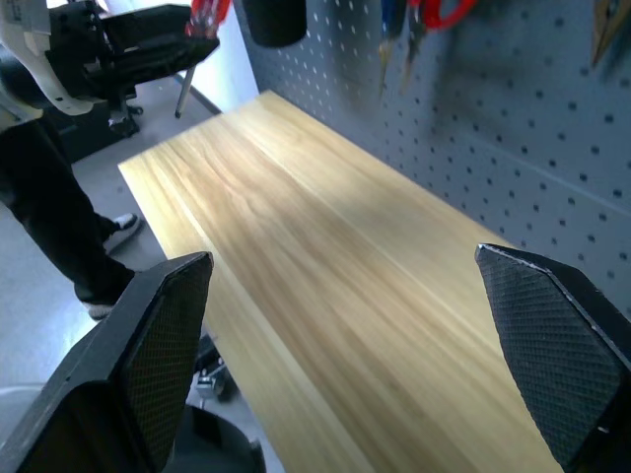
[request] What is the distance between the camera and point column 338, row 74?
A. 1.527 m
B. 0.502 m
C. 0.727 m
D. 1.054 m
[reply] B.
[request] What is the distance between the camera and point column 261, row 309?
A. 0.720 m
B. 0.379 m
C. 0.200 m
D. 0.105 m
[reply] B.
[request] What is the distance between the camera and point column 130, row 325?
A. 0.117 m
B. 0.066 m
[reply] B.
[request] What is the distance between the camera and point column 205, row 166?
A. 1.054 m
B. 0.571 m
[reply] B.
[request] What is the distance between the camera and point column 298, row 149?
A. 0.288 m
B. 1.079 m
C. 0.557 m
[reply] C.
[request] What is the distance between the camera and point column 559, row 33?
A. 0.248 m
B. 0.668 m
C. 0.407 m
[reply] A.
